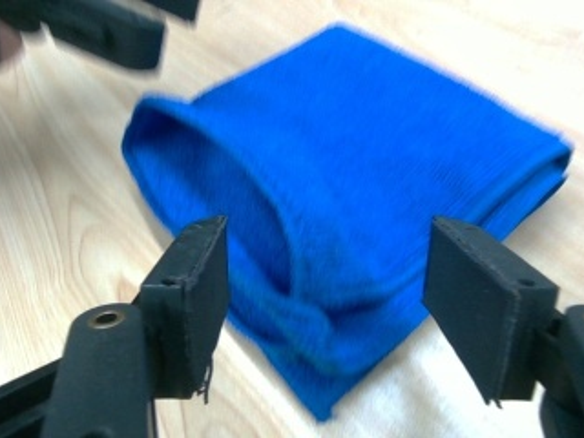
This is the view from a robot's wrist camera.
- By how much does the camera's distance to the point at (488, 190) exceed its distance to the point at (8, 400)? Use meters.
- about 0.087 m
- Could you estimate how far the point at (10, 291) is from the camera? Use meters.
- about 0.187 m
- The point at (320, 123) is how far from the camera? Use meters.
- about 0.189 m
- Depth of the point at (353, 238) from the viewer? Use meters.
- about 0.152 m
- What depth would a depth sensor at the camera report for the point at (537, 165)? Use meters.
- about 0.148 m
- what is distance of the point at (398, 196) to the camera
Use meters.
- about 0.162 m
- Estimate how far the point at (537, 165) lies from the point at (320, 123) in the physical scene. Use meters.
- about 0.093 m
